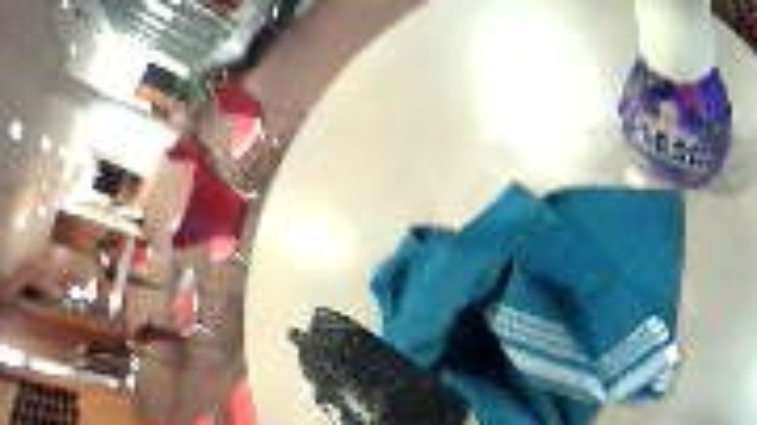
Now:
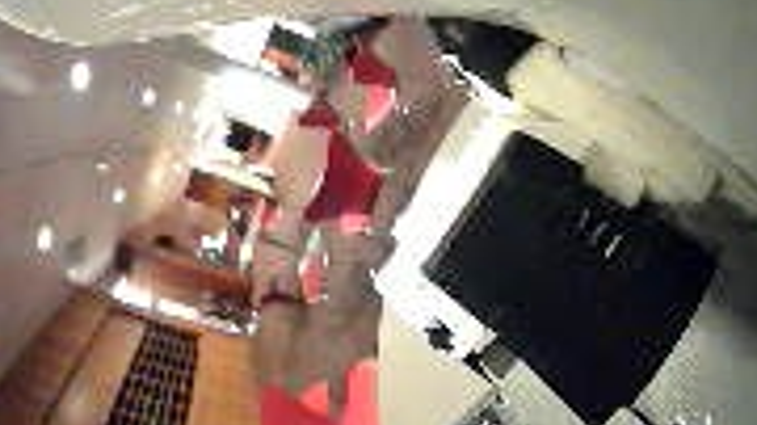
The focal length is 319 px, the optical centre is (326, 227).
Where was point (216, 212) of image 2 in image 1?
[84, 257]
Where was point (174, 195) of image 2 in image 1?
[40, 240]
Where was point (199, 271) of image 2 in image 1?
[69, 323]
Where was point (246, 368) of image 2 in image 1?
[130, 424]
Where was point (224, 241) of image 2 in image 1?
[94, 289]
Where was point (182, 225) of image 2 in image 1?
[49, 273]
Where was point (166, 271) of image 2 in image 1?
[34, 325]
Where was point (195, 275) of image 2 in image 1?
[66, 328]
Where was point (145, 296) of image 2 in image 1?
[15, 354]
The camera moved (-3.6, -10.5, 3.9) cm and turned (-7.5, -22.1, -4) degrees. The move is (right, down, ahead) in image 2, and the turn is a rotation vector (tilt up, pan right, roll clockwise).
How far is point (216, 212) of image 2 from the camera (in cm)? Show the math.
Same point in image 1: (84, 257)
Lens distortion: too large to triangulate
Depth ≈ 617.9 cm
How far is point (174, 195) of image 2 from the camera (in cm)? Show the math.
Same point in image 1: (40, 240)
Lens distortion: too large to triangulate
Depth ≈ 603.5 cm
